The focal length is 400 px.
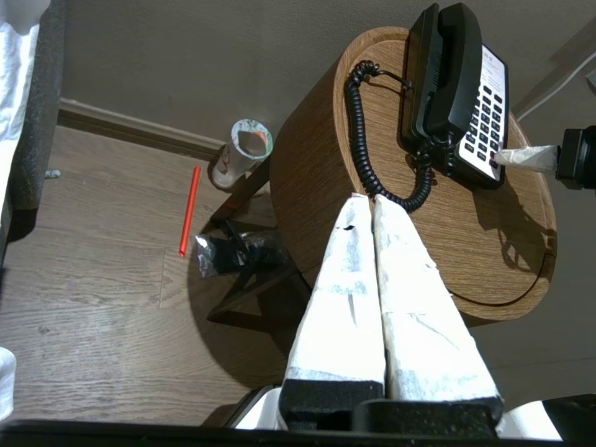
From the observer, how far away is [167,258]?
88.2cm

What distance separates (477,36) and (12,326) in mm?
839

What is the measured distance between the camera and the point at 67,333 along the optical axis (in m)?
0.745

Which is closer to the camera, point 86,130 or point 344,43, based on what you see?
point 344,43

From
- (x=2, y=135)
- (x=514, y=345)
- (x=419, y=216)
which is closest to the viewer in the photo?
(x=2, y=135)

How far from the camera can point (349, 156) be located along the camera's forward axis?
15.69 inches

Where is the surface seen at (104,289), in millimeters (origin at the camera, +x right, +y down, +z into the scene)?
(-369, 128, 801)

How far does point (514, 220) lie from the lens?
52.4 centimetres

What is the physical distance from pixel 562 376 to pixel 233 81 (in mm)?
1018

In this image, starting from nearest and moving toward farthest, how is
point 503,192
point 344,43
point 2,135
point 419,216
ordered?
point 2,135 < point 419,216 < point 503,192 < point 344,43

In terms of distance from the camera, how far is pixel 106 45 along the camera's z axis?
700 mm

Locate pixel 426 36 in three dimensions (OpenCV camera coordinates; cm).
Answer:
(15.9, -23.0, 48.4)

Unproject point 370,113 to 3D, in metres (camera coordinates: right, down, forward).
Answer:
(0.082, -0.124, 0.447)

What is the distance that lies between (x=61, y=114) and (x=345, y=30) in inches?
23.26

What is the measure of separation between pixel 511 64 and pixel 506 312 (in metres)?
0.512

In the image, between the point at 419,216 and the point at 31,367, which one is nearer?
the point at 419,216

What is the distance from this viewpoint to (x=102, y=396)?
2.392 feet

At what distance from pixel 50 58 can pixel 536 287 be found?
0.660 meters

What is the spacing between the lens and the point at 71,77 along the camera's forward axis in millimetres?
774

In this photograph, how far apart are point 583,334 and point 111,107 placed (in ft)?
3.861

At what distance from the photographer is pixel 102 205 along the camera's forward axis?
86.1 centimetres

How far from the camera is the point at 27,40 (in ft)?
0.961

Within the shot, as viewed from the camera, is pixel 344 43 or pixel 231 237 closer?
pixel 344 43
